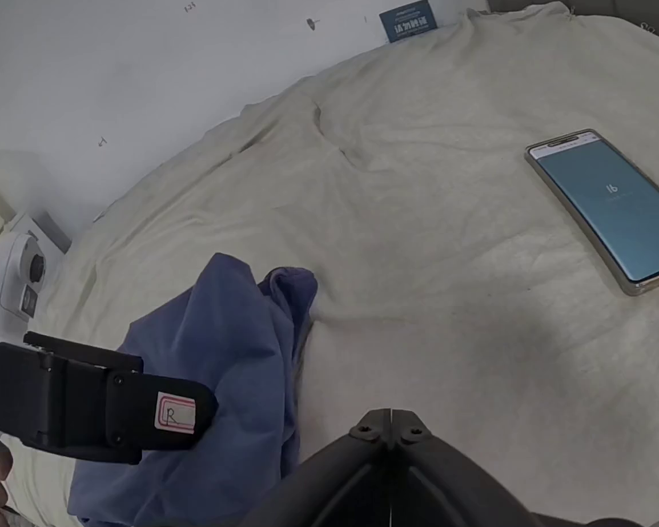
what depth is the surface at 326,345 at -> Close to 21.1 cm.
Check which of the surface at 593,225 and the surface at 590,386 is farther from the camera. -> Looks like the surface at 593,225.
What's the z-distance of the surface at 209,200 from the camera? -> Somewhere near 49.8 cm.
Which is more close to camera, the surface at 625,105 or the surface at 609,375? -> the surface at 609,375
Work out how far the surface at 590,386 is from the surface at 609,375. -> It comes to 1.2 cm.
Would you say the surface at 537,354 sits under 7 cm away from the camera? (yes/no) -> No.
